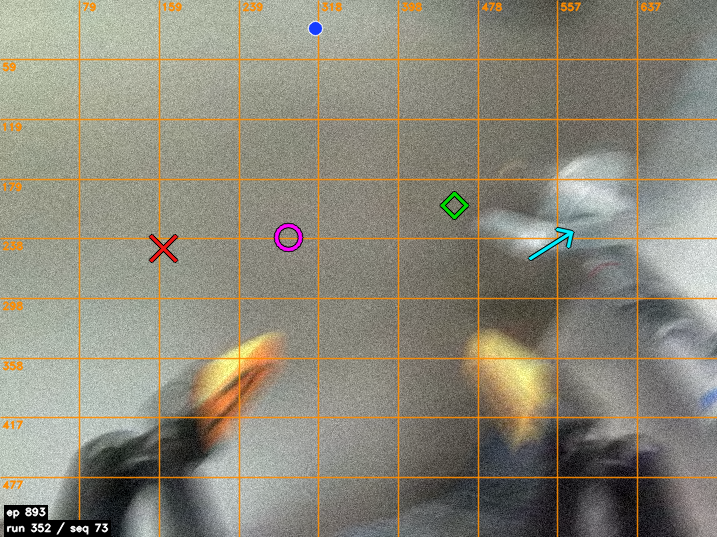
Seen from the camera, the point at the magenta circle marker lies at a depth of 20.5 cm.
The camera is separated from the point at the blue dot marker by 14.0 cm.
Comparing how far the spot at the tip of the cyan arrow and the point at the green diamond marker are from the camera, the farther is the point at the green diamond marker.
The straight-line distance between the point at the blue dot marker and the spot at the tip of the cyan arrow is 20.3 cm.
